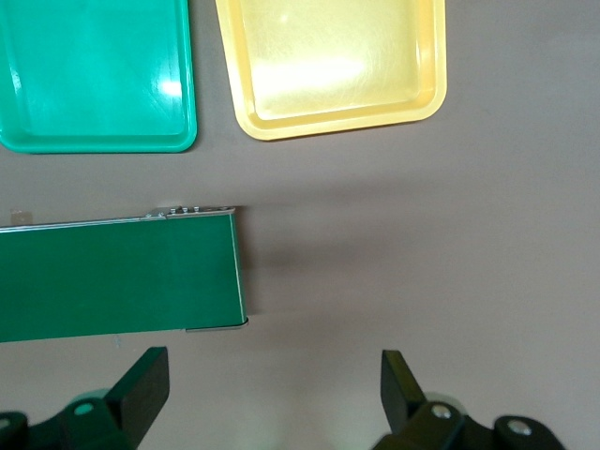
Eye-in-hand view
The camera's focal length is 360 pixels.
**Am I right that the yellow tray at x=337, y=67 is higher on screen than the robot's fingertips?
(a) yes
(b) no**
a

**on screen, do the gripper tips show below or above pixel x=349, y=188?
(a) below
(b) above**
a

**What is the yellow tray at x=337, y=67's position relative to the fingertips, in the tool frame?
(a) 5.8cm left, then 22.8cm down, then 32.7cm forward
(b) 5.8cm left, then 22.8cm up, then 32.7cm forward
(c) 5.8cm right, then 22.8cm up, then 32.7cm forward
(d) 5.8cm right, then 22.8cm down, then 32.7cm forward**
c

